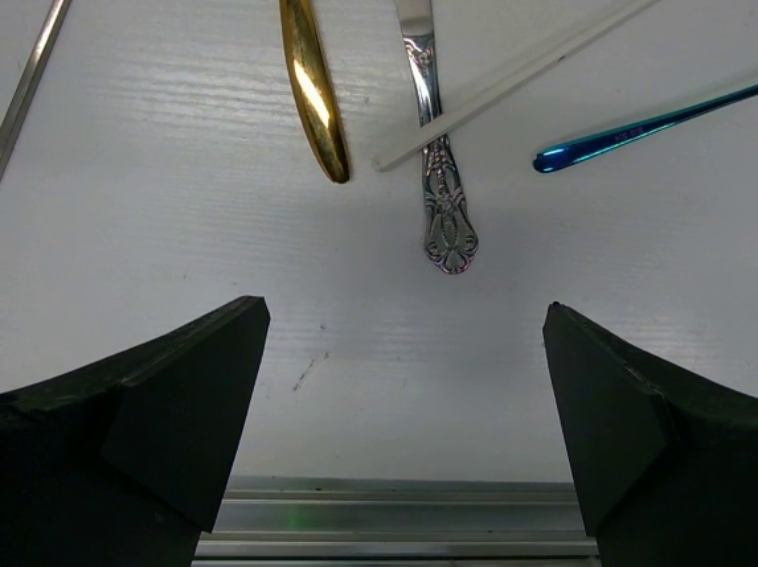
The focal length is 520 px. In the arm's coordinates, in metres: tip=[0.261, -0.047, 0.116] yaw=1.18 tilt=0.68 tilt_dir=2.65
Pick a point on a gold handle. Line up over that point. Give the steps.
Gold handle: at (319, 111)
Going straight down, the gripper lands at: (394, 243)
Offset right in the image ≈ -0.034 m
Offset up in the image ≈ 0.063 m
Image right, in the arm's axes = (cos(yaw), sin(yaw)) = (cos(1.18), sin(1.18)) = (0.381, 0.925)
Image up, in the arm's axes = (-sin(yaw), cos(yaw)) = (-0.925, 0.381)
Move = offset right · image right + offset up · image up = -0.034 · (0.381, 0.925) + 0.063 · (-0.925, 0.381) = (-0.071, -0.007) m
Target = tip + move = (0.261, -0.047) + (-0.071, -0.007) = (0.190, -0.054) m
Length of the move = √((-0.071)² + (-0.007)²) = 0.071 m
Lined up already (within 0.02 m)? 0.071 ≥ 0.02, so no
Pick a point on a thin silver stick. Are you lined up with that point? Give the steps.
Thin silver stick: at (16, 114)
Going straight down, the gripper lands at: (394, 243)
Offset right in the image ≈ -0.169 m
Offset up in the image ≈ 0.061 m
Image right, in the arm's axes = (cos(yaw), sin(yaw)) = (cos(1.18), sin(1.18)) = (0.381, 0.925)
Image up, in the arm's axes = (-sin(yaw), cos(yaw)) = (-0.925, 0.381)
Move = offset right · image right + offset up · image up = -0.169 · (0.381, 0.925) + 0.061 · (-0.925, 0.381) = (-0.121, -0.133) m
Target = tip + move = (0.261, -0.047) + (-0.121, -0.133) = (0.140, -0.180) m
Length of the move = √((-0.121)² + (-0.133)²) = 0.180 m
Lined up (within 0.02 m)? 0.180 ≥ 0.02, so no
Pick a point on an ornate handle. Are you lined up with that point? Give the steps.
Ornate handle: at (451, 242)
Going straight down, the gripper lands at: (394, 243)
Offset right in the image ≈ 0.027 m
Offset up in the image ≈ 0.002 m
Image right, in the arm's axes = (cos(yaw), sin(yaw)) = (cos(1.18), sin(1.18)) = (0.381, 0.925)
Image up, in the arm's axes = (-sin(yaw), cos(yaw)) = (-0.925, 0.381)
Move = offset right · image right + offset up · image up = 0.027 · (0.381, 0.925) + 0.002 · (-0.925, 0.381) = (0.008, 0.026) m
Target = tip + move = (0.261, -0.047) + (0.008, 0.026) = (0.269, -0.021) m
Length of the move = √(0.008² + 0.026²) = 0.027 m
Lined up (within 0.02 m)? 0.027 ≥ 0.02, so no
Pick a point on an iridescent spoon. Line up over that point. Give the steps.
Iridescent spoon: at (560, 156)
Going straight down, the gripper lands at: (394, 243)
Offset right in the image ≈ 0.078 m
Offset up in the image ≈ 0.043 m
Image right, in the arm's axes = (cos(yaw), sin(yaw)) = (cos(1.18), sin(1.18)) = (0.381, 0.925)
Image up, in the arm's axes = (-sin(yaw), cos(yaw)) = (-0.925, 0.381)
Move = offset right · image right + offset up · image up = 0.078 · (0.381, 0.925) + 0.043 · (-0.925, 0.381) = (-0.010, 0.089) m
Target = tip + move = (0.261, -0.047) + (-0.010, 0.089) = (0.251, 0.042) m
Length of the move = √((-0.010)² + 0.089²) = 0.090 m
Lined up already (within 0.02 m)? 0.090 ≥ 0.02, so no
